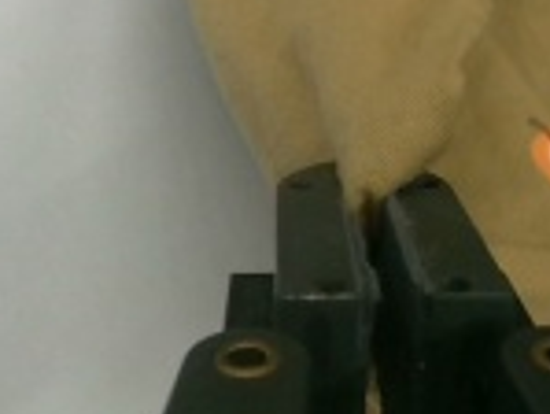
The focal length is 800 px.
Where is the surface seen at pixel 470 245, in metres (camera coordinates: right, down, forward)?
(0.022, 0.004, 0.089)

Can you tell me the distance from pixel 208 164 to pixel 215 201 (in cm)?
1.0

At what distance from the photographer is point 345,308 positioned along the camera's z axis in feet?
0.264

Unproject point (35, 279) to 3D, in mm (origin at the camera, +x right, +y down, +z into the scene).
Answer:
(-52, 16, 177)

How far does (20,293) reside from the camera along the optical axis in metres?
0.175

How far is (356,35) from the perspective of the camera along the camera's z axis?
15.1cm

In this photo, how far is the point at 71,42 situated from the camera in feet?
0.677

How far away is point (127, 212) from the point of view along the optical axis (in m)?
0.189

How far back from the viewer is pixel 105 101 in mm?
201

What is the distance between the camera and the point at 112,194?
0.190 meters

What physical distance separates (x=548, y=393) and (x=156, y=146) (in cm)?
14.5

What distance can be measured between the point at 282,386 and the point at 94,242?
122 millimetres

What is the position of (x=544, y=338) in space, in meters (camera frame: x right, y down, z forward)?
(0.025, 0.012, 0.075)

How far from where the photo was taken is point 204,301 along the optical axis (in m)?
0.184

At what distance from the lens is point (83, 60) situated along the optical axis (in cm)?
20.5
